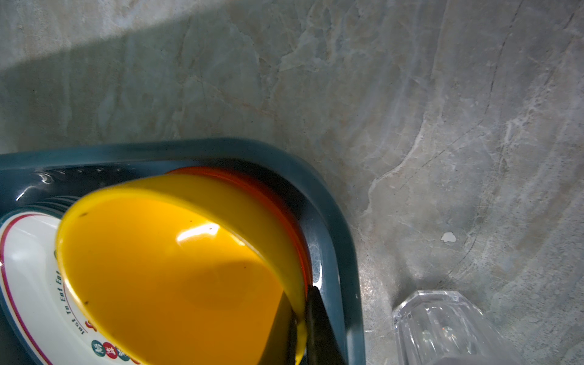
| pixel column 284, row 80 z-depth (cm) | 14 |
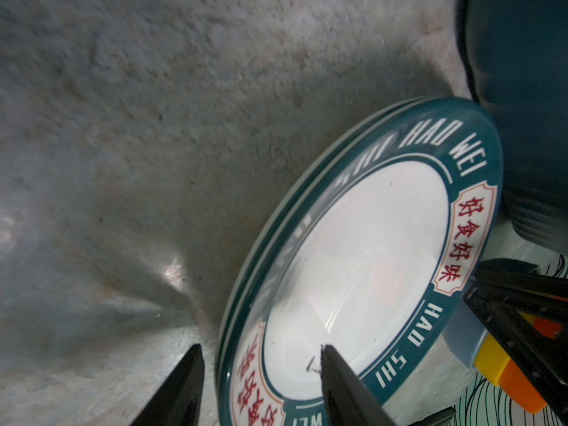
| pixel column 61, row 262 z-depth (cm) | 7 |
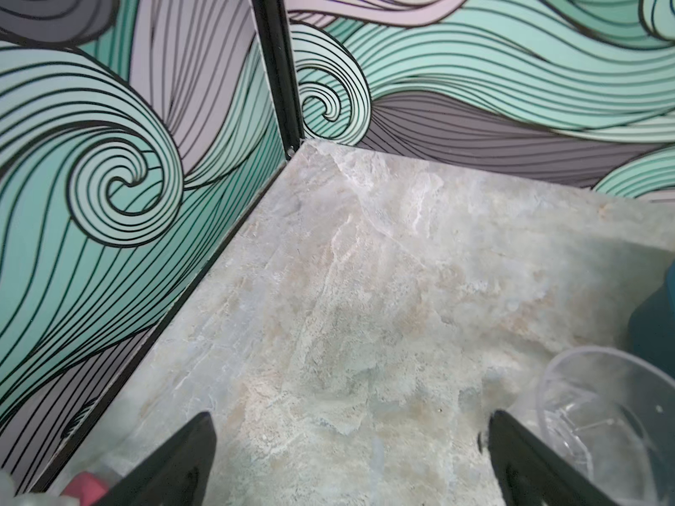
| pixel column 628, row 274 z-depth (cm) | 28 |
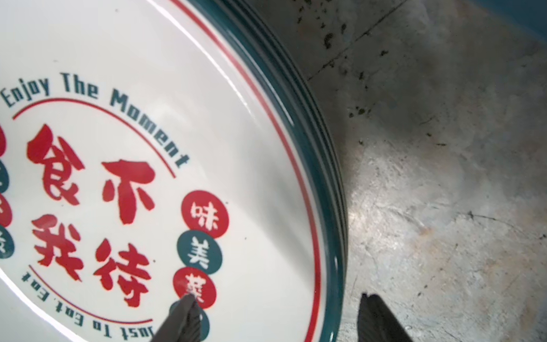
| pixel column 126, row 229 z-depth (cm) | 14 |
